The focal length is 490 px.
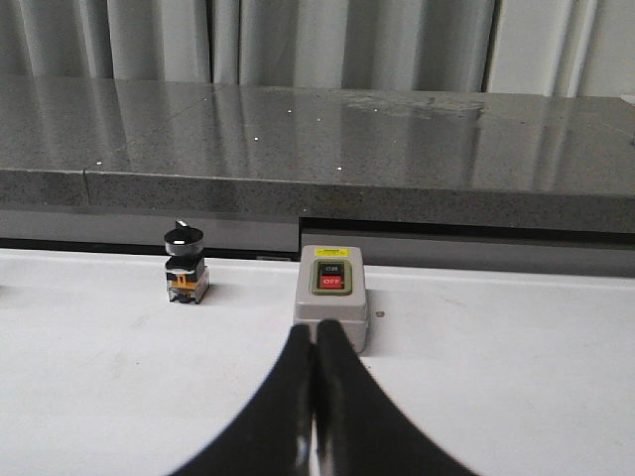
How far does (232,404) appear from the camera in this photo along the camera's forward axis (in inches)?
13.85

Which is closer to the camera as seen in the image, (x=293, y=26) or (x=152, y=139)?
(x=152, y=139)

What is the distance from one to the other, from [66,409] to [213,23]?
2.848 feet

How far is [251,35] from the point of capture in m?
1.01

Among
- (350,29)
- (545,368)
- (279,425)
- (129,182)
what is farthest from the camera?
(350,29)

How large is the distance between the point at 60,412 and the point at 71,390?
0.02 meters

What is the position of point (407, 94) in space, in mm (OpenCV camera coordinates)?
(190, -270, 1002)

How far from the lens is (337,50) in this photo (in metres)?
1.03

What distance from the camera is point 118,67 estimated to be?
1.06m

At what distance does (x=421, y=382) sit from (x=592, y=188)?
0.925ft

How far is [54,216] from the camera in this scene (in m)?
0.54

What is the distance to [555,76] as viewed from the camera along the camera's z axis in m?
1.01

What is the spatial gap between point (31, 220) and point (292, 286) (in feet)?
0.99

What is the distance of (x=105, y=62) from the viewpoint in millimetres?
1069

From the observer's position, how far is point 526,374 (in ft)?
1.26

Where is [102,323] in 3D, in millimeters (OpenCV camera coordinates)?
(-185, 85, 431)

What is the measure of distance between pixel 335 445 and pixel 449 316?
40.5 cm

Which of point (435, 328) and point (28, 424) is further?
point (435, 328)

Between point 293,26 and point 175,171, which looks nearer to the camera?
point 175,171

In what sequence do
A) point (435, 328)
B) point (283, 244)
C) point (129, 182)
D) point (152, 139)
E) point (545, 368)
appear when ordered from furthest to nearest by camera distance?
point (152, 139) > point (283, 244) > point (129, 182) > point (435, 328) > point (545, 368)

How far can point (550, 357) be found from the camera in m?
0.40

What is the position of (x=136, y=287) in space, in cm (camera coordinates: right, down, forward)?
(-17.6, 6.0, 48.6)

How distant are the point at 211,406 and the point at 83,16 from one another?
966 millimetres
